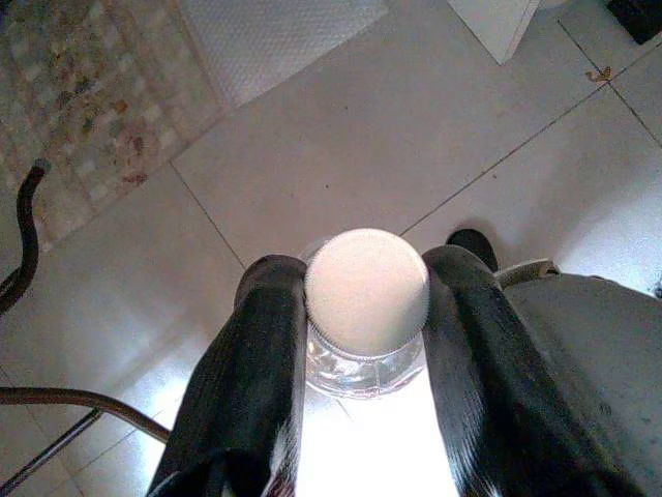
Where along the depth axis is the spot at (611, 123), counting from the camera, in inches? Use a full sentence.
The spot at (611, 123) has a depth from the camera of 21.9 inches.
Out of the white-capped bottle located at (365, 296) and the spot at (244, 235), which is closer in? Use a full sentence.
Of the white-capped bottle located at (365, 296) and the spot at (244, 235), nearest the camera position is the white-capped bottle located at (365, 296).
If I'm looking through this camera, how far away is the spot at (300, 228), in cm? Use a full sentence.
From where the picture was taken, the spot at (300, 228) is about 66.0 centimetres away.
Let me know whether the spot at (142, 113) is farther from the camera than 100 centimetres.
No
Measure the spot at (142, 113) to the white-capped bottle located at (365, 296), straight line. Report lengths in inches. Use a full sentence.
A straight line from the spot at (142, 113) to the white-capped bottle located at (365, 296) would be 29.6 inches long.
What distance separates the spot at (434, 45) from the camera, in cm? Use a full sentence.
The spot at (434, 45) has a depth from the camera of 60.2 centimetres.
